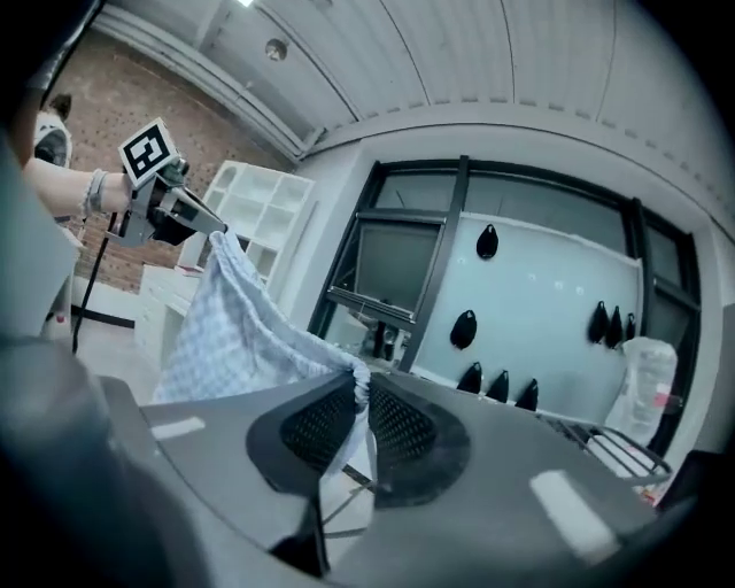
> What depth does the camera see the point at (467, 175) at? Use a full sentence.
From the lens, the point at (467, 175) is about 4 ft away.
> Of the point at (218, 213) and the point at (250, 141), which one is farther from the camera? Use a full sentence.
Between the point at (250, 141) and the point at (218, 213), the greater distance from the camera belongs to the point at (250, 141).
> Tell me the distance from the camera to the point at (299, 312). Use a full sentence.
Looking through the camera, the point at (299, 312) is about 5 ft away.
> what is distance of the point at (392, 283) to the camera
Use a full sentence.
The distance from the camera to the point at (392, 283) is 5 ft.
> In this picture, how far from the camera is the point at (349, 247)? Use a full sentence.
From where the picture was taken, the point at (349, 247) is about 5 ft away.
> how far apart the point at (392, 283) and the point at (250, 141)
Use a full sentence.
The real-world distance between the point at (392, 283) and the point at (250, 141) is approximately 7 ft.
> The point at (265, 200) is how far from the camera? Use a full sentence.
The point at (265, 200) appears at a camera distance of 4 ft.
